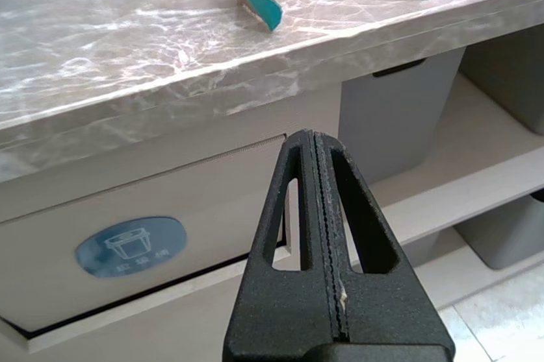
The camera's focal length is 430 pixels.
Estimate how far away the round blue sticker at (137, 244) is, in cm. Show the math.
Physical size ≈ 10.3 cm
Opposite edges: (79, 264), (184, 229)
Size in the image = sqrt((184 - 79)^2 + (264 - 229)^2) = 111 px
Distance = focal length * physical size / size in the image = 430 * 10.3 / 111 = 39.9 cm
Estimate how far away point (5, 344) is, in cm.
43.4
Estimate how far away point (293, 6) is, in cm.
30.4
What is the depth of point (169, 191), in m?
0.38
